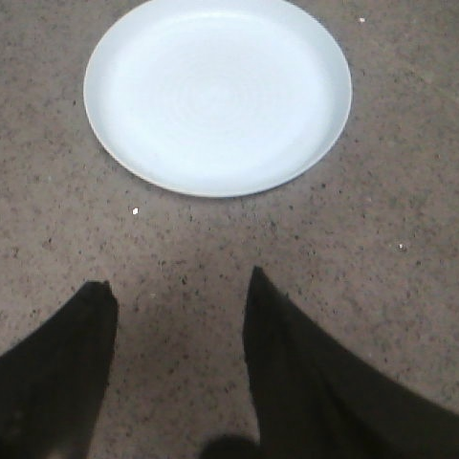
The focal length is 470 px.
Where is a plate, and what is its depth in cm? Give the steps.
Pixel: (216, 98)
Edge pixels: (84, 98), (350, 98)
Apparent size = 350 - 84 = 266 px
Real size ≈ 18.1 cm
Distance = focal length · real size / apparent size = 470 · 18.1 / 266 = 32.0 cm
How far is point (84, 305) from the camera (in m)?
0.10
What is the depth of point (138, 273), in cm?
28.8
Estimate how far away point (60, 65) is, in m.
0.36
